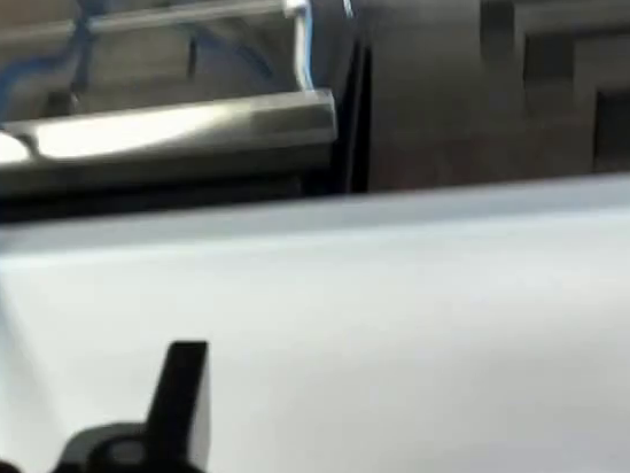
What is the depth value of the spot at (x=315, y=72) (centimeters)? Round it.
The spot at (x=315, y=72) sits about 38cm away.

If you measured straight from the spot at (x=137, y=410) to the spot at (x=315, y=72) with a ruler, what would you get (centimeters)? Round it.
Best guess: 16cm.

Quick one: depth of the spot at (x=137, y=410) (centimeters)? Round it.
Close to 34cm.

